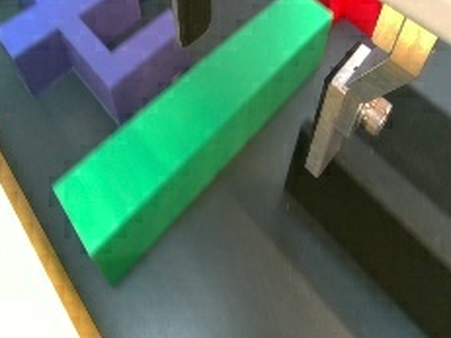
Question: If one arm comes in from the left edge of the photo and another from the right, which arm is nearer to the purple forked block near (77, 10), right or left? Format: JSON
Answer: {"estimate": "left"}

Question: After a vertical flip of this frame, where would the green bar appear: right or left? Format: JSON
Answer: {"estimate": "left"}

Question: To get the green bar out of the picture by the longest sideways route, do I slide it left or right? Format: JSON
Answer: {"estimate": "right"}

Question: Should the photographer's focus distance for the green bar be set farther or nearer compared with that for the purple forked block near (77, 10)? Format: JSON
Answer: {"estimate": "nearer"}

Question: Moving straight from the camera at a steady speed, which of the purple forked block near (77, 10) or the green bar would be reached sooner? Format: JSON
Answer: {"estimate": "the green bar"}

